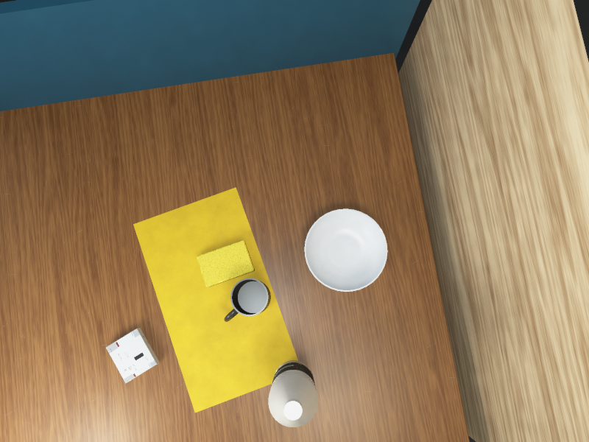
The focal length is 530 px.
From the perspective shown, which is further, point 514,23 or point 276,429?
point 276,429

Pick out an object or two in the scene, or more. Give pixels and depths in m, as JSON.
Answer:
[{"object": "mug", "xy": [249, 298], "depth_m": 1.183}, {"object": "bottle", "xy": [293, 394], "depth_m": 0.888}]

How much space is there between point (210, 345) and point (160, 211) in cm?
32.2

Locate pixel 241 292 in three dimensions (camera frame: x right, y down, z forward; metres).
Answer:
(-0.119, 0.161, 1.185)

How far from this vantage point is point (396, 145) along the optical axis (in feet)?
4.061

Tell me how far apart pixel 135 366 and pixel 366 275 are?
539 millimetres

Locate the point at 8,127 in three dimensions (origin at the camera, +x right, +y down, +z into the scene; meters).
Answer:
(-0.673, -0.219, 1.246)

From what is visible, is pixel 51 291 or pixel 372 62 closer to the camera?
pixel 51 291

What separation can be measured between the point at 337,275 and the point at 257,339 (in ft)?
0.752

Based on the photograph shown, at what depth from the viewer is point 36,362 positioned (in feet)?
3.833

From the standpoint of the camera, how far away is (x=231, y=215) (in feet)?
3.983

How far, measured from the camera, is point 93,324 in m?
1.180

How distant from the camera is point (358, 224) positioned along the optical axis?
46.94 inches

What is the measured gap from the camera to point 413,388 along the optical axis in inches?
45.61

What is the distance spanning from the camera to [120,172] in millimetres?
1230

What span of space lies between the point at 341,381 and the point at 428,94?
2.221 ft

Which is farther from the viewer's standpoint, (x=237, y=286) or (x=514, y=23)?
(x=237, y=286)

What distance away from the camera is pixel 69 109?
4.107ft
